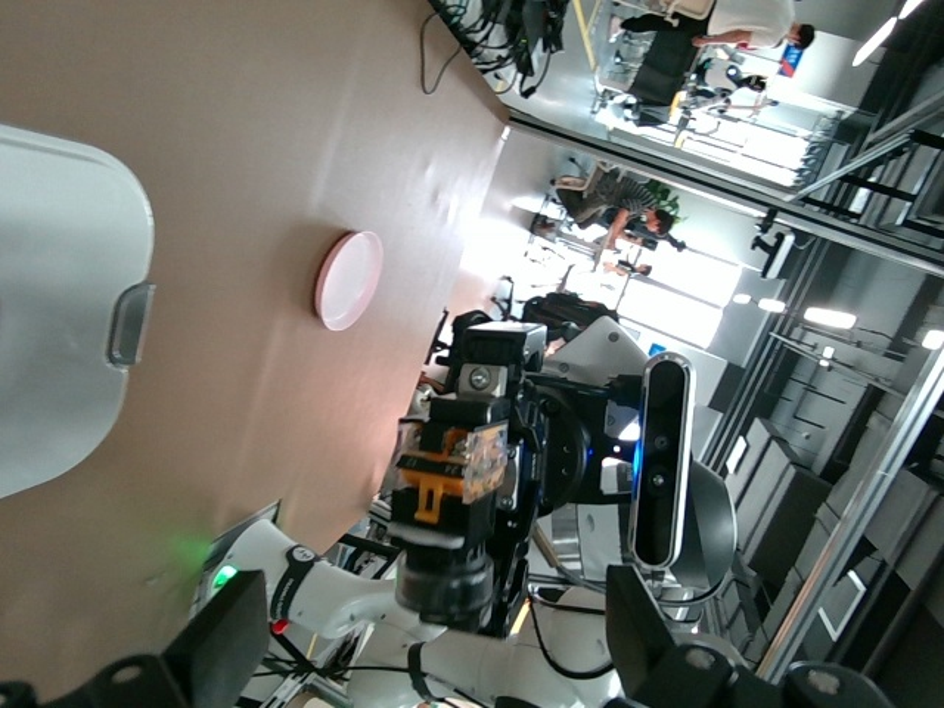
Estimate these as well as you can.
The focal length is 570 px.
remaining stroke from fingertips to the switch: 1.5 in.
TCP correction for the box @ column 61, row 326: Left: 10.6 in and up: 2.6 in.
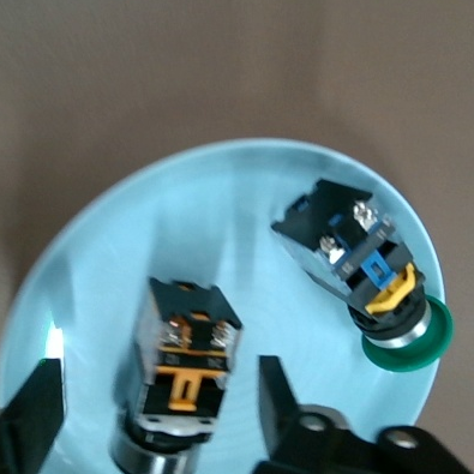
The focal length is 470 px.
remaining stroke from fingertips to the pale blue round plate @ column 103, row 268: 0.4 in.
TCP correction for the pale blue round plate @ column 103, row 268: Left: 0.9 in and up: 1.4 in.
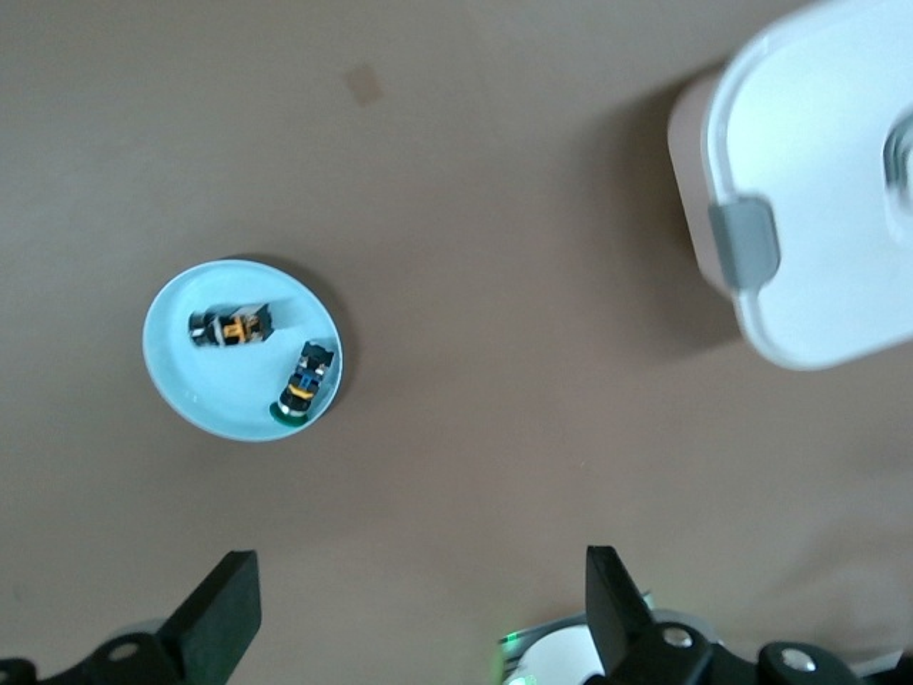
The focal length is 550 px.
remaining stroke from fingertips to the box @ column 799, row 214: 8.3 in.
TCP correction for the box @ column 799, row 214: Right: 9.2 in and up: 5.2 in.
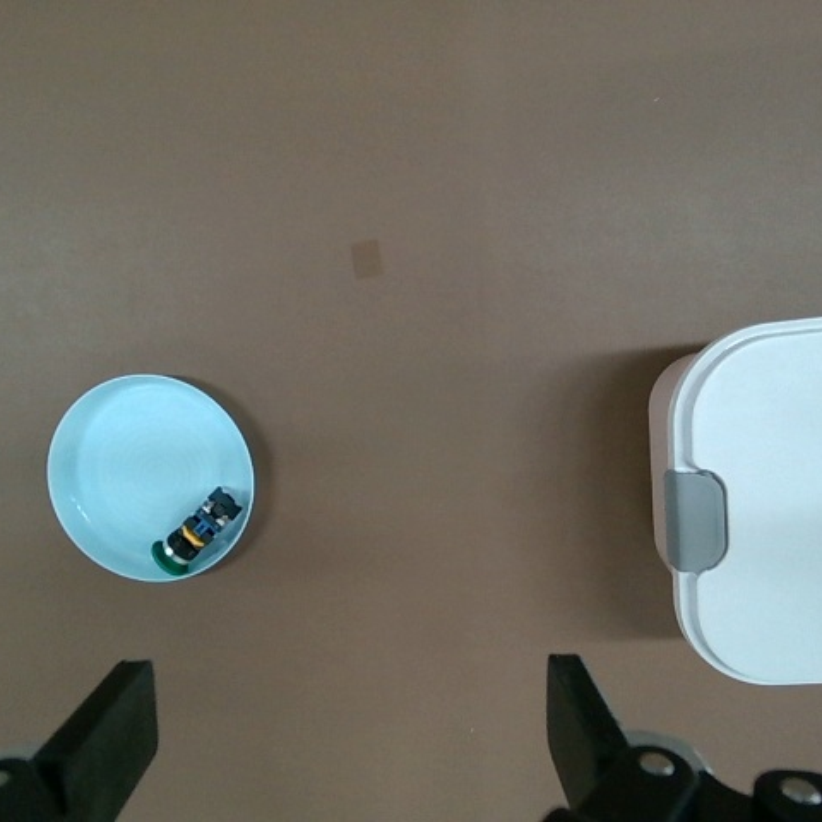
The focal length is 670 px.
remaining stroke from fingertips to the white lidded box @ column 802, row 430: 9.8 in.
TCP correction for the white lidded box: Right: 10.3 in and up: 1.3 in.
